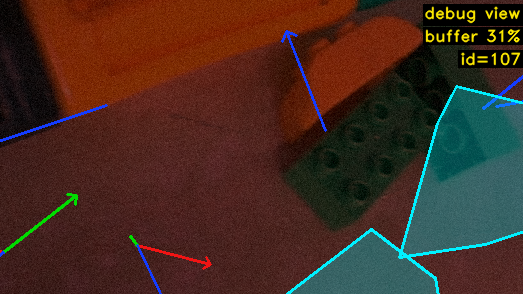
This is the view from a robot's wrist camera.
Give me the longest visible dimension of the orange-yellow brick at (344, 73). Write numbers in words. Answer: Sixty-two millimetres.
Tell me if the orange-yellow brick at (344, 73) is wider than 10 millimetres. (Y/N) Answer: Y.
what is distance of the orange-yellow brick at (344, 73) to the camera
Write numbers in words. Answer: One hundred eighty-five millimetres.
